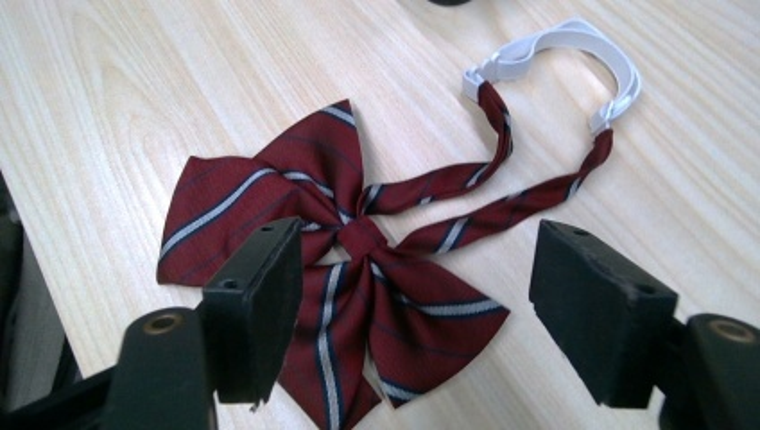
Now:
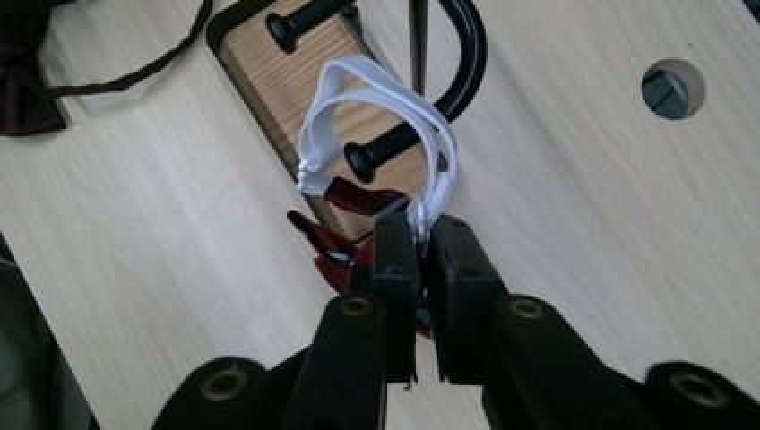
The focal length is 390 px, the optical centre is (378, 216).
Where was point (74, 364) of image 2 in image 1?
[26, 211]
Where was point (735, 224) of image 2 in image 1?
out of view
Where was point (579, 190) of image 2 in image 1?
out of view
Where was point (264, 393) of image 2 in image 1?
on the gripper
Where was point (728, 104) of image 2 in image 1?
out of view
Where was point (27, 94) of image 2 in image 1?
out of view
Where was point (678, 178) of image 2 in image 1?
out of view
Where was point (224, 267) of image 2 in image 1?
[265, 55]
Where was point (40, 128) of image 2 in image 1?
out of view
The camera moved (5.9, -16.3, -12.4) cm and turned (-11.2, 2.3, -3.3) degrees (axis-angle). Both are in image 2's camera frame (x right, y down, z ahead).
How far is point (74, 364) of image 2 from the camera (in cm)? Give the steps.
Same point in image 1: (26, 211)
Lens distortion: small
Corrected for the turn = (26, 211) rotated by (11.2, -2.3, 3.3) degrees = (-11, 109)
Parallax in y = 109 - 364 = -255 px
Pixels from centre = 109 - 216 = -107 px
Depth = (focal length · move down - pixels from centre · move ahead) / parallax = (390 · (-16.3) - (-107) · (-12.4)) / (-255) = (-6357 - 1326.8) / (-255) = -7683.8 / (-255) = 30.1 cm
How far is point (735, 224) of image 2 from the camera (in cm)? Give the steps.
Same point in image 1: out of view, so can't triangulate
Depth ≈ 29.4 cm
